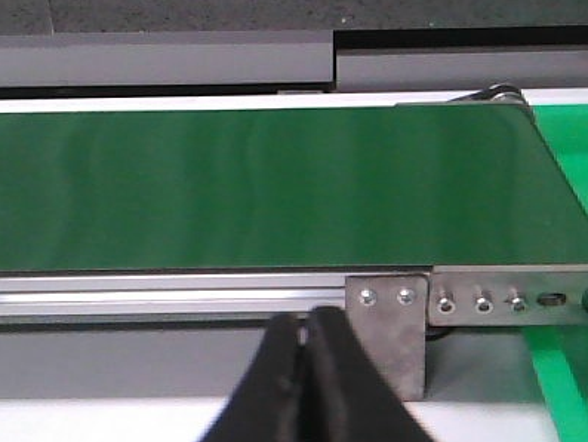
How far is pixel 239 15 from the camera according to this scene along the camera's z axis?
1.823ft

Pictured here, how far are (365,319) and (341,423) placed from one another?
0.225 metres

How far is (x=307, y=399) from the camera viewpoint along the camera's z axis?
0.089 m

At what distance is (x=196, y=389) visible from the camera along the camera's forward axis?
34.2cm

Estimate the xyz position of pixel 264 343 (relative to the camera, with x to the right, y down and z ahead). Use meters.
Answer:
(-0.004, 0.017, 0.101)

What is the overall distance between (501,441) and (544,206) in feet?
0.335

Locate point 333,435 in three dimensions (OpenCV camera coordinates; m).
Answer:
(0.004, 0.023, 0.081)

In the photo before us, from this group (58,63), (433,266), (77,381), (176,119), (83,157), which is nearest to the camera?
(433,266)

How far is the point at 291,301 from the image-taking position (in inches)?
11.95

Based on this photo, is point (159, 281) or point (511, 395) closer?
point (159, 281)

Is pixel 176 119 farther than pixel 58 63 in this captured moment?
No

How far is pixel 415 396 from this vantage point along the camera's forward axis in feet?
1.083

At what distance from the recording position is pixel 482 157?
0.367 m

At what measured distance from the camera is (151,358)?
35.9cm

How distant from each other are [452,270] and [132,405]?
15.4 cm

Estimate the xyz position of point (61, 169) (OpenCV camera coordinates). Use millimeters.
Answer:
(-117, -26, 370)

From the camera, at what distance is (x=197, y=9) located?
554 millimetres

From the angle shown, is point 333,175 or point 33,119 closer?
point 333,175

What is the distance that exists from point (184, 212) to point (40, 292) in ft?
0.228

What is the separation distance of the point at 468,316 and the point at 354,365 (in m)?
0.215

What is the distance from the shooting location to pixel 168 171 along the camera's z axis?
0.366 metres

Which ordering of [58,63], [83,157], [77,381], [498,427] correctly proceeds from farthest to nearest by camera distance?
1. [58,63]
2. [83,157]
3. [77,381]
4. [498,427]
